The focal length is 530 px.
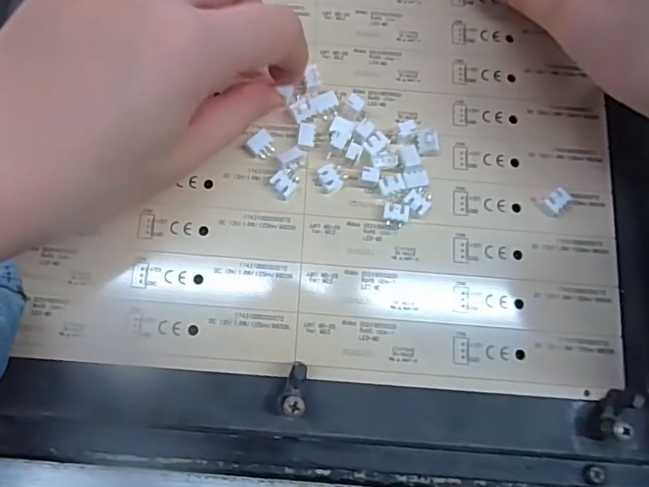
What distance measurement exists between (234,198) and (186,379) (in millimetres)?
75

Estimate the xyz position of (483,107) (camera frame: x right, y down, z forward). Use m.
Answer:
(0.070, -0.061, 0.240)

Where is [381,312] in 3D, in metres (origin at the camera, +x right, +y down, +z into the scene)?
(0.022, 0.028, 0.220)

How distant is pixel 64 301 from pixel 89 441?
54mm

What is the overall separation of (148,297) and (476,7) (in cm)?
19.8

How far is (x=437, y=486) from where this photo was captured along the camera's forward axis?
21.4cm

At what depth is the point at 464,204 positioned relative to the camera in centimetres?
23.2

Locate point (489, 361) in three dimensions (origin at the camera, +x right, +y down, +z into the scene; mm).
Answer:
(65, 47, 223)

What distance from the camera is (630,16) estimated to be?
172mm

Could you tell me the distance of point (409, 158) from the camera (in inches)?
8.84

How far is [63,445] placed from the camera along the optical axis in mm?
196

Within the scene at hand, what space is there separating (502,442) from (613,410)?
44mm

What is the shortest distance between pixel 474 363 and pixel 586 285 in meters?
0.06

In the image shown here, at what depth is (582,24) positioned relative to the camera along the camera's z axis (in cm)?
18.3

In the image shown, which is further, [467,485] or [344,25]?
[344,25]

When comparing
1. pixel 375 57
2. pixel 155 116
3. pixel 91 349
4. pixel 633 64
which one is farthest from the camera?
pixel 375 57

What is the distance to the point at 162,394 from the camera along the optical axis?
0.672ft

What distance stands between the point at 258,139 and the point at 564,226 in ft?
0.44

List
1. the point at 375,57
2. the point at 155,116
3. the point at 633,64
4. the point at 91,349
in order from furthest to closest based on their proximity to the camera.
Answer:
the point at 375,57, the point at 91,349, the point at 633,64, the point at 155,116

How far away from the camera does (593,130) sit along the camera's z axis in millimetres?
244

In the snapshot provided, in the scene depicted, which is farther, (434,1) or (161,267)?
(434,1)

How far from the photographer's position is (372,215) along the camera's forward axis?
22.5cm

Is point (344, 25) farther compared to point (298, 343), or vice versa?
point (344, 25)
